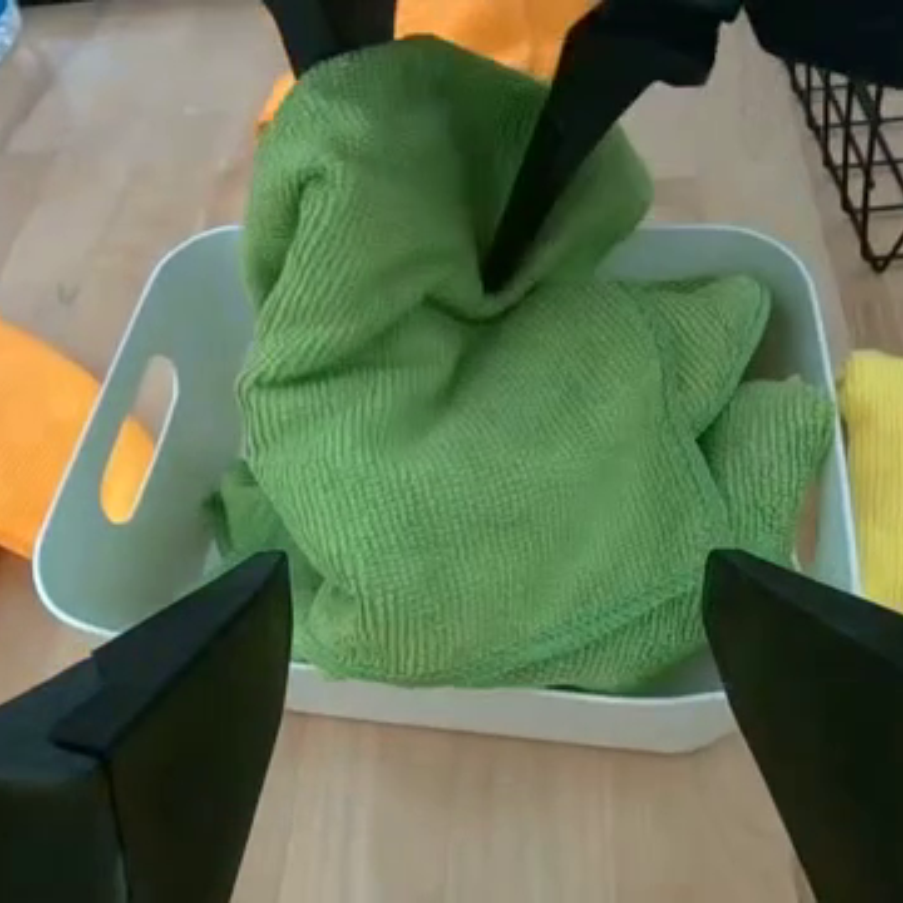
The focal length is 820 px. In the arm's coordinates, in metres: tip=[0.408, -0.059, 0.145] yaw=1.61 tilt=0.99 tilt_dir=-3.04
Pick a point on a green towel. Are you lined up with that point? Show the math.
Green towel: at (475, 452)
Going straight down, the gripper lands at: (509, 842)
Gap right in the image ≈ -0.002 m
Gap up in the image ≈ 0.065 m
Image right, in the arm's axes = (cos(yaw), sin(yaw)) = (cos(1.61), sin(1.61)) = (-0.039, 0.999)
Image up, in the arm's axes = (-sin(yaw), cos(yaw)) = (-0.999, -0.039)
Move = gap right × image right + gap up × image up = -0.002 × (-0.039, 0.999) + 0.065 × (-0.999, -0.039) = (-0.065, -0.005) m
Goal = tip + move = (0.408, -0.059) + (-0.065, -0.005) = (0.343, -0.064) m
Distance to move = √((-0.065)² + (-0.005)²) = 0.065 m
Lined up (within 0.02 m)? 0.065 ≥ 0.02, so no
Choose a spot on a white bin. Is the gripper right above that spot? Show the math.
White bin: at (101, 543)
Going straight down, the gripper lands at: (509, 842)
Gap right in the image ≈ -0.112 m
Gap up in the image ≈ 0.071 m
Image right, in the arm's axes = (cos(yaw), sin(yaw)) = (cos(1.61), sin(1.61)) = (-0.039, 0.999)
Image up, in the arm's axes = (-sin(yaw), cos(yaw)) = (-0.999, -0.039)
Move = gap right × image right + gap up × image up = -0.112 × (-0.039, 0.999) + 0.071 × (-0.999, -0.039) = (-0.067, -0.115) m
Goal = tip + move = (0.408, -0.059) + (-0.067, -0.115) = (0.341, -0.174) m
Distance to move = √((-0.067)² + (-0.115)²) = 0.133 m
Lined up (within 0.02 m)? 0.133 ≥ 0.02, so no
